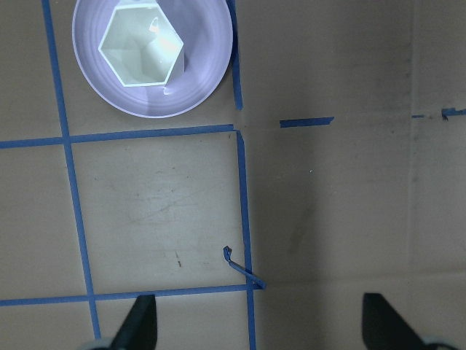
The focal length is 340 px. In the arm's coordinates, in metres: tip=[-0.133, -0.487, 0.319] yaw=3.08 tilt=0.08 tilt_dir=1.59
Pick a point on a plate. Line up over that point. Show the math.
Plate: pixel (201, 22)
Where the gripper would land: (242, 175)
Gap right in the image ~ -0.053 m
Gap up in the image ~ 0.204 m
Image right, in the arm's axes = (cos(yaw), sin(yaw)) = (cos(3.08), sin(3.08)) = (-0.998, 0.062)
Image up, in the arm's axes = (-sin(yaw), cos(yaw)) = (-0.062, -0.998)
Move = gap right * image right + gap up * image up = -0.053 * (-0.998, 0.062) + 0.204 * (-0.062, -0.998) = (0.040, -0.207) m
Target = tip + move = (-0.133, -0.487) + (0.040, -0.207) = (-0.093, -0.694) m
Distance to move = sqrt(0.040**2 + (-0.207)**2) = 0.211 m
Lined up before moving (within 0.02 m)? 0.211 >= 0.02, so no
